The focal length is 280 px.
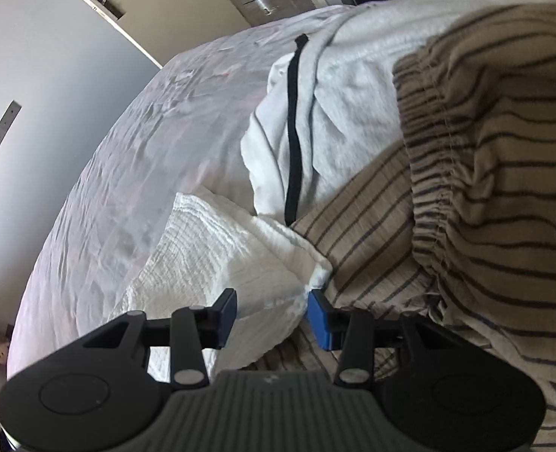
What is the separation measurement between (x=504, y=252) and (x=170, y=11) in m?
1.960

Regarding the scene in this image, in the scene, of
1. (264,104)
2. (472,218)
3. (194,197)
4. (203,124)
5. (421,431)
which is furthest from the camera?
(203,124)

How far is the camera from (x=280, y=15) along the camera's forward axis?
7.363ft

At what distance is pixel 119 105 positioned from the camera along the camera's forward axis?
142.5 cm

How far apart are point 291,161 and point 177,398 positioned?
0.183 metres

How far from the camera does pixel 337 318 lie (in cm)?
9.5

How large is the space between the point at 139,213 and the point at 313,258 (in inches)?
13.27

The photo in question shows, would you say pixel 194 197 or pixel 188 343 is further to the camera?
pixel 194 197

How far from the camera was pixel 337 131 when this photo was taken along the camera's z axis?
173 mm

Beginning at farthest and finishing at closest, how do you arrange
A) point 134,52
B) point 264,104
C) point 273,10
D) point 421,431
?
point 273,10 → point 134,52 → point 264,104 → point 421,431

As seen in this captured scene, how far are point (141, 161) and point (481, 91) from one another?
0.547 meters

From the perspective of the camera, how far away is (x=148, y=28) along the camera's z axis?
1261 millimetres

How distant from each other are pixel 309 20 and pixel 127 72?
1.451 metres

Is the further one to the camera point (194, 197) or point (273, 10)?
point (273, 10)

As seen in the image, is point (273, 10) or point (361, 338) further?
point (273, 10)

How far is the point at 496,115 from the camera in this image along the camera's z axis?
7.7cm

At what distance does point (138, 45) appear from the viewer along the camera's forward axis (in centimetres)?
127.4

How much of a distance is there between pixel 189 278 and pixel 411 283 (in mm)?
206

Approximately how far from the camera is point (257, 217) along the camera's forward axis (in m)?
0.232

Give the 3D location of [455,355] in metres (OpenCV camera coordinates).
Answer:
(0.046, 0.033, 0.057)

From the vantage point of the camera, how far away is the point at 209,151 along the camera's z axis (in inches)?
14.63

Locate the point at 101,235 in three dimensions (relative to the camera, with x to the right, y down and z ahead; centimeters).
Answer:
(-33.9, 1.7, 46.6)

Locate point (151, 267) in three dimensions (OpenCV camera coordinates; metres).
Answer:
(-0.152, 0.051, 0.315)
